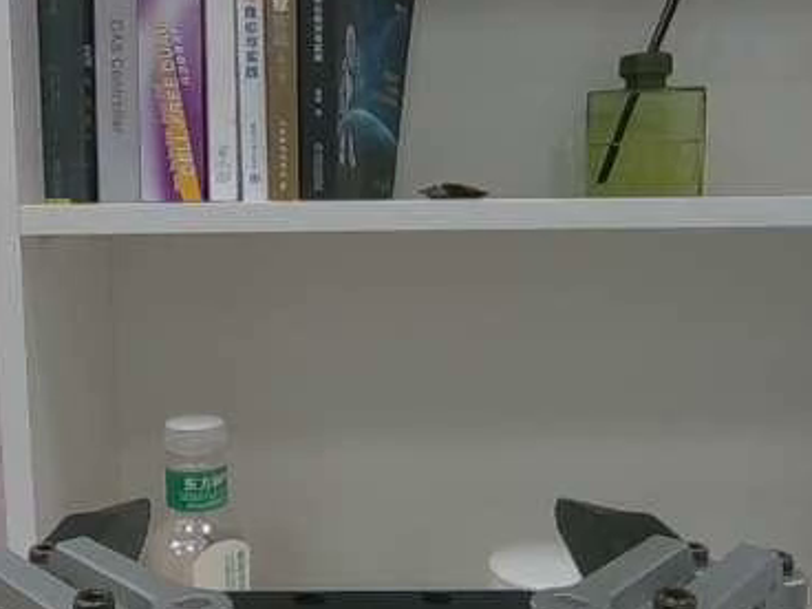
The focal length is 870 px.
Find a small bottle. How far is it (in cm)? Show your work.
Location: (652, 159)
Edges: (588, 123), (704, 123)
Size in the image = 704 - 588 = 116 px
Physical size ≈ 8.8 cm
Distance from the camera = focal length * physical size / size in the image = 870 * 8.8 / 116 = 66.0 cm
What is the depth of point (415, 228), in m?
0.521
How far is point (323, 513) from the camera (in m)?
0.790
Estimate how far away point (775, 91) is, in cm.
75.1
